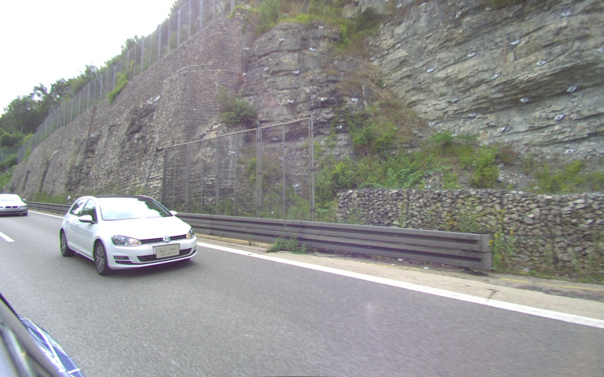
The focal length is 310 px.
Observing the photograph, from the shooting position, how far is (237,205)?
11.9 metres

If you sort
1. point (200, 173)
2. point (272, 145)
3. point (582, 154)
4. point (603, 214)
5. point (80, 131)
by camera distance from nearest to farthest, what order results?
1. point (603, 214)
2. point (582, 154)
3. point (200, 173)
4. point (272, 145)
5. point (80, 131)

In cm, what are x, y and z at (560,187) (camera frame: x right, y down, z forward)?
(940, 1, 1120)

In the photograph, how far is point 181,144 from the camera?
16.4 m

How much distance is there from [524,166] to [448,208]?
24.0 ft

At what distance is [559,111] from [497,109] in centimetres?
241

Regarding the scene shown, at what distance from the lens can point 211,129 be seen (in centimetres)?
1639

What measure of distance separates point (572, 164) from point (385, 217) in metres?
8.81

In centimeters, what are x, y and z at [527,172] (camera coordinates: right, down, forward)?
(886, -54, 1210)

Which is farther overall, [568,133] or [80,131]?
[80,131]

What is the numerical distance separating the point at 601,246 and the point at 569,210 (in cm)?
78

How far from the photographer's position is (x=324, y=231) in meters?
7.78

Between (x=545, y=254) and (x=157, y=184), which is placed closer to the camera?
(x=545, y=254)

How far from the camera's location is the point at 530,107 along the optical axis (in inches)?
555

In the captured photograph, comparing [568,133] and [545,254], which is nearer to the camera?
[545,254]

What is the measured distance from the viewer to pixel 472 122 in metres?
14.9

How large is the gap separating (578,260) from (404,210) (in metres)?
3.28

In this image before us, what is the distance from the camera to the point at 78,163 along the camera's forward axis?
84.7 feet

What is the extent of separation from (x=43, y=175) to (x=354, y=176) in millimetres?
36310

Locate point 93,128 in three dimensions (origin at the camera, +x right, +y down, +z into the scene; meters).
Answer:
(-19.08, -5.35, 29.40)

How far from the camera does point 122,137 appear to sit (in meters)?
21.8

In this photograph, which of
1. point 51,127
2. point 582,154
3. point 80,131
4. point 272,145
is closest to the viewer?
point 582,154

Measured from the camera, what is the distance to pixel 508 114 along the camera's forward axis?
14326mm
